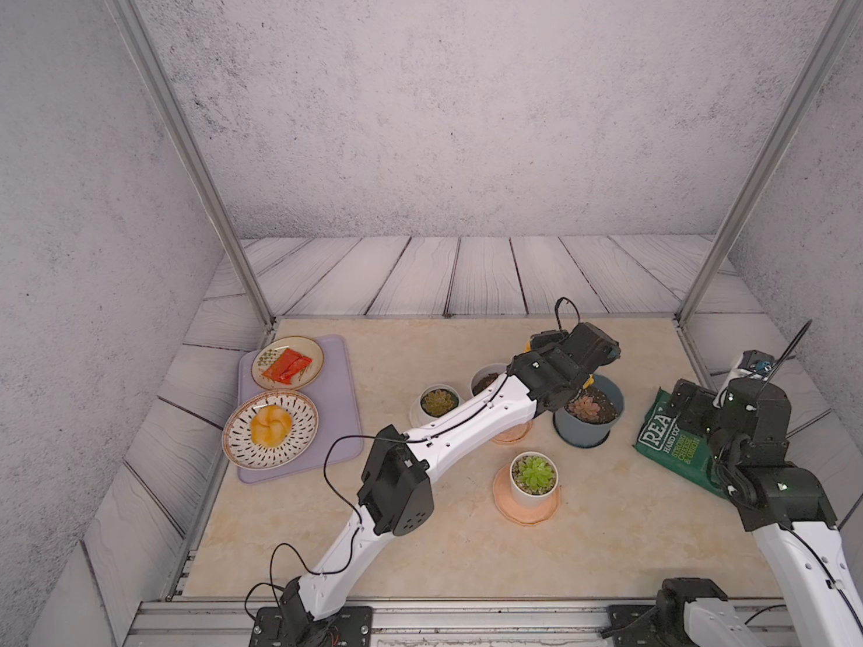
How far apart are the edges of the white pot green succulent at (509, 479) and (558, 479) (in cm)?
9.3
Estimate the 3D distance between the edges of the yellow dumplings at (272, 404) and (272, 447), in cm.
9.7
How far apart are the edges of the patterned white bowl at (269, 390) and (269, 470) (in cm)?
18.9
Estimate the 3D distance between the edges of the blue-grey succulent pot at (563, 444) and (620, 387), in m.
0.169
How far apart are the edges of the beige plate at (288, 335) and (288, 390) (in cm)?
15.1
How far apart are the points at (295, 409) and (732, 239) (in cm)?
111.0
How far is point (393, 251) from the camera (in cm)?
110.5
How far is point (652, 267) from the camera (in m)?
1.150
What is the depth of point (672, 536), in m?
0.850
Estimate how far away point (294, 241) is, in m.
1.085
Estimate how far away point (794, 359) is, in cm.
88.0
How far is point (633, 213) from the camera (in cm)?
103.0
